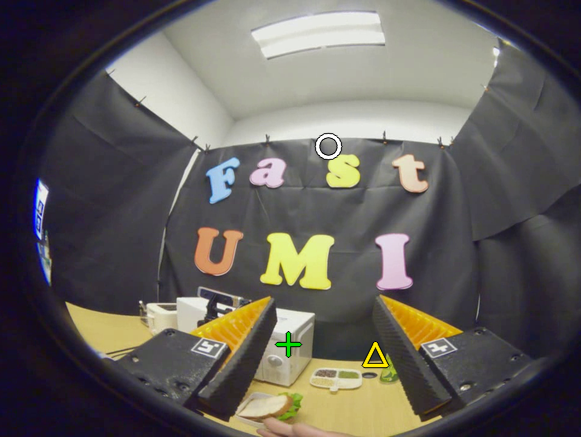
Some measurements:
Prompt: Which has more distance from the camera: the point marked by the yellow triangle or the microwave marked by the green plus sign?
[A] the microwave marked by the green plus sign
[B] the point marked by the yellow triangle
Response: B

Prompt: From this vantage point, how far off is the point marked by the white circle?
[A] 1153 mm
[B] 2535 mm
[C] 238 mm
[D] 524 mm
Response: A

